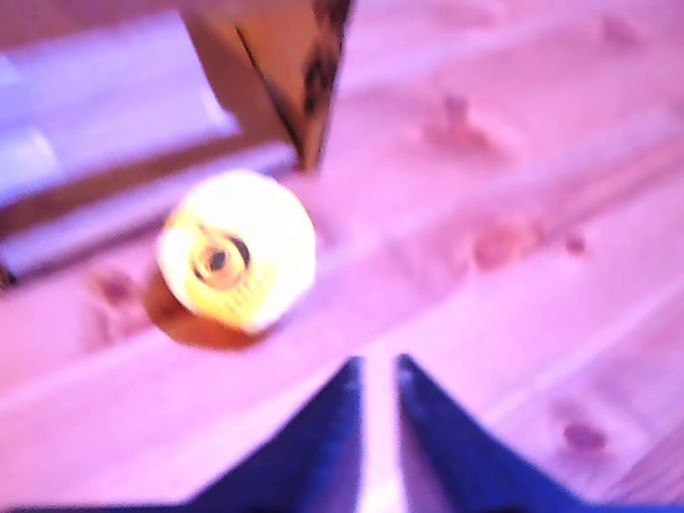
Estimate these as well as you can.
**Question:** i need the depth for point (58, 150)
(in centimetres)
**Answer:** approximately 27 centimeters

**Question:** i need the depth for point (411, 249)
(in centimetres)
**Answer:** approximately 31 centimeters

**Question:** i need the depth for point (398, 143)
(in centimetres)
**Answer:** approximately 35 centimeters

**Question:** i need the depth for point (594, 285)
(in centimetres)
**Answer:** approximately 32 centimeters

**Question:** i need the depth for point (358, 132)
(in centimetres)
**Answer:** approximately 35 centimeters

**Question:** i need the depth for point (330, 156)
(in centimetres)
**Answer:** approximately 34 centimeters

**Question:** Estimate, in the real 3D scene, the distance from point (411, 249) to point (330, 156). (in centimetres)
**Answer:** approximately 7 centimeters

